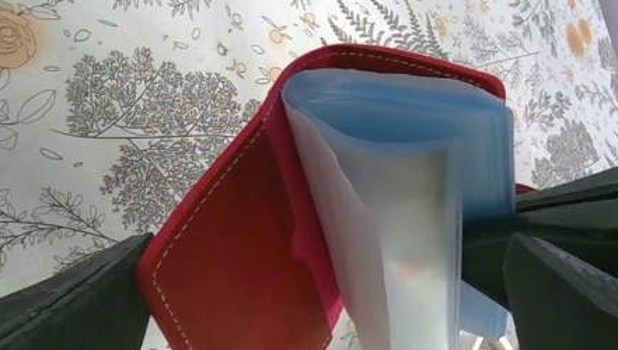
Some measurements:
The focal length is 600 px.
Question: Pixel x=388, y=322 from pixel x=446, y=254, distance?
(1) 0.057 meters (2) 0.027 meters
Answer: (2) 0.027 meters

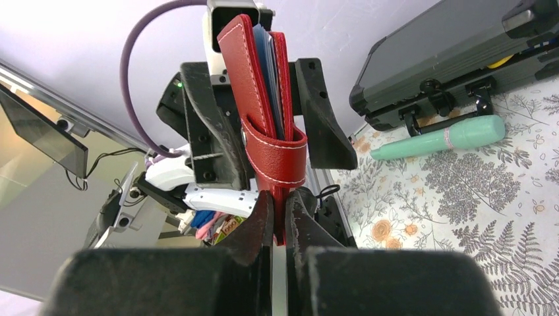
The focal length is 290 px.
Question: Pixel x=24, y=164 from pixel x=211, y=255, distance?
(1) 3.284 meters (2) 0.735 meters (3) 1.553 meters
Answer: (1) 3.284 meters

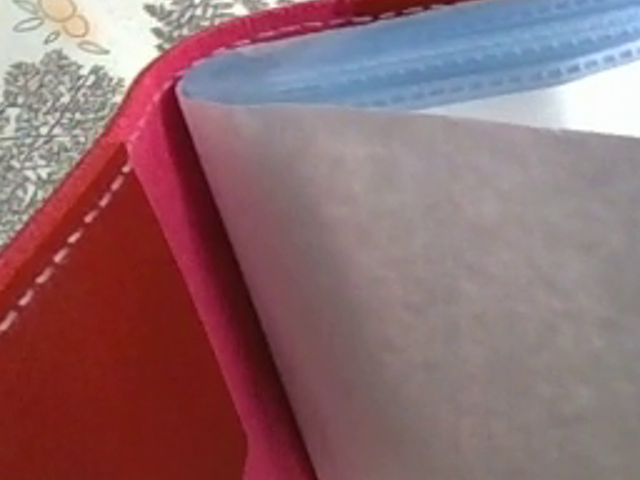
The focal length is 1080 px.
Question: Pixel x=291, y=278 from pixel x=303, y=53, distance?
(1) 0.010 meters (2) 0.026 meters (3) 0.016 meters
Answer: (2) 0.026 meters

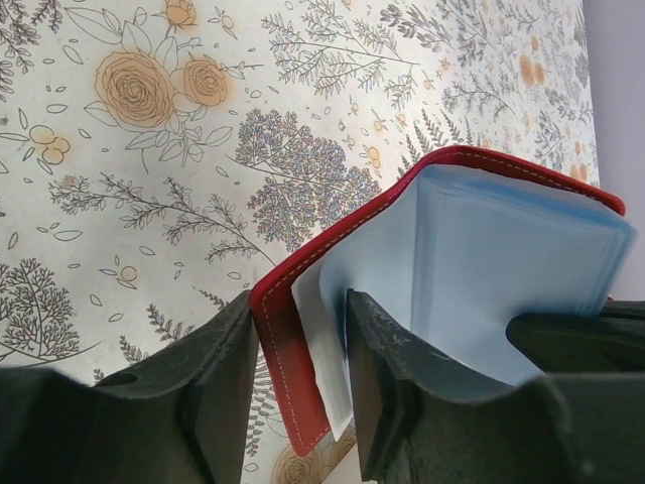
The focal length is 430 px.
Question: Pixel x=224, y=171 from pixel x=391, y=234, distance?
(1) 0.127 meters (2) 0.064 meters (3) 0.179 meters (4) 0.090 meters
Answer: (1) 0.127 meters

